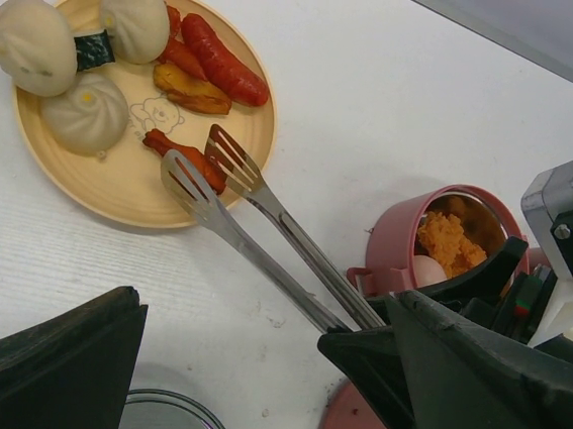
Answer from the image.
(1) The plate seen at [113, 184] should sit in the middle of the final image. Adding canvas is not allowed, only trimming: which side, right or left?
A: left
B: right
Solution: B
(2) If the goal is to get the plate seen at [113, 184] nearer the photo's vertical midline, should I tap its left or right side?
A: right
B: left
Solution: B
